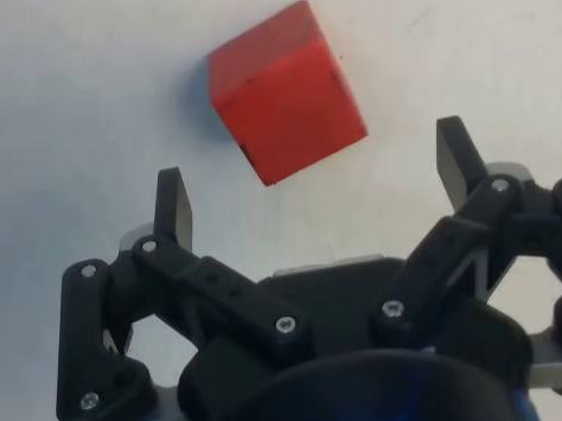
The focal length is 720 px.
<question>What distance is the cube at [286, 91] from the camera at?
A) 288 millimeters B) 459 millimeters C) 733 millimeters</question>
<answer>A)</answer>
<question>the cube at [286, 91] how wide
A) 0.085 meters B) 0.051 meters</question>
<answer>B)</answer>
